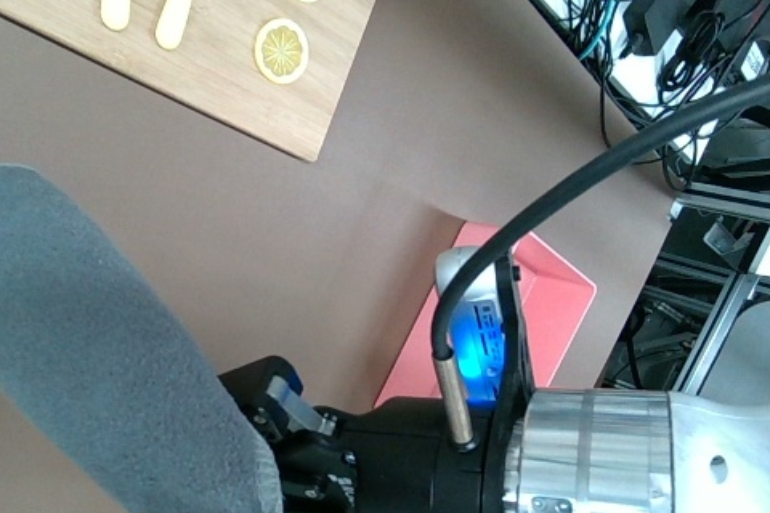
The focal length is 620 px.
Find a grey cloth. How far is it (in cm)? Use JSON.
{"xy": [28, 284], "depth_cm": 16.4}
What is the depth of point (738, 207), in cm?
121.0
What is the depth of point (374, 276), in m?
0.809
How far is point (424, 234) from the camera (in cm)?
83.4
